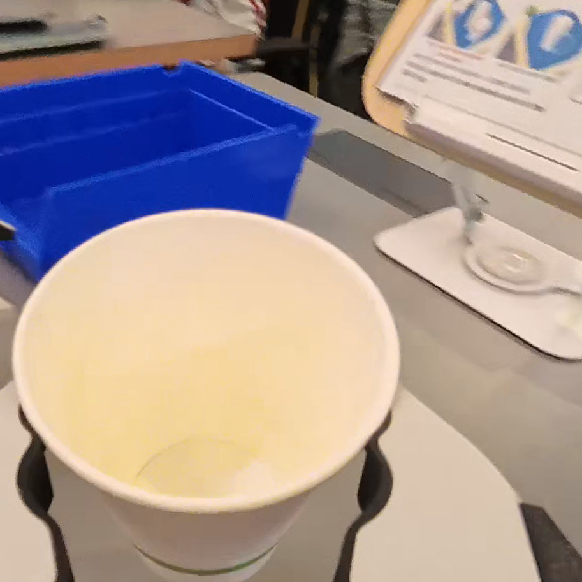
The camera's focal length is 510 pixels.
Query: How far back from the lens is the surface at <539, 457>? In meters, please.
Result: 0.365 meters
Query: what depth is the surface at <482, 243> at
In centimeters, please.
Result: 59.3 centimeters
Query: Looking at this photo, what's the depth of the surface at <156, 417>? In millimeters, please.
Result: 162 millimeters
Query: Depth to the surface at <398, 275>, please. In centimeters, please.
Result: 53.7 centimeters
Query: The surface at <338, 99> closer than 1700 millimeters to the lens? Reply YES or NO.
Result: NO
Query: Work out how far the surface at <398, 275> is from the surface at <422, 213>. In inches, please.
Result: 5.6 inches
